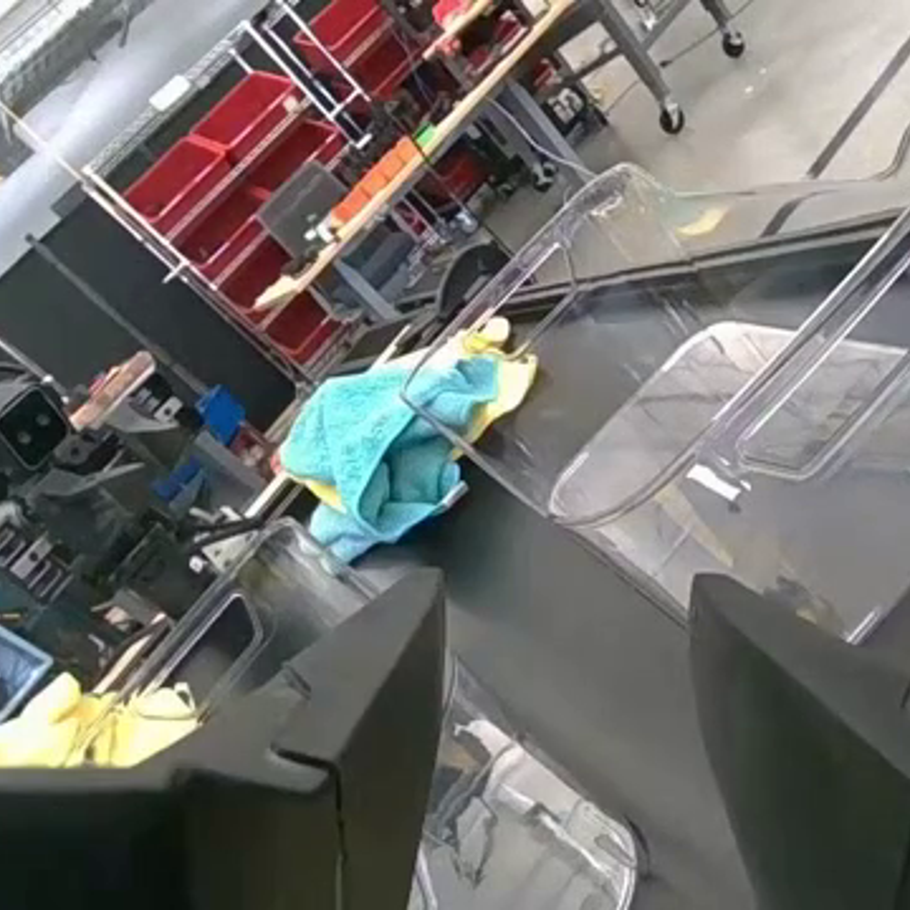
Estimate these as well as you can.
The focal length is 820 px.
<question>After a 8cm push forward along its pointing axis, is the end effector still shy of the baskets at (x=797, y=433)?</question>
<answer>yes</answer>
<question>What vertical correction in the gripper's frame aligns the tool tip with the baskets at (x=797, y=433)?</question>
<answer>2.8cm down</answer>
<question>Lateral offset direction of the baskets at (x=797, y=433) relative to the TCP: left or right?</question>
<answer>right</answer>
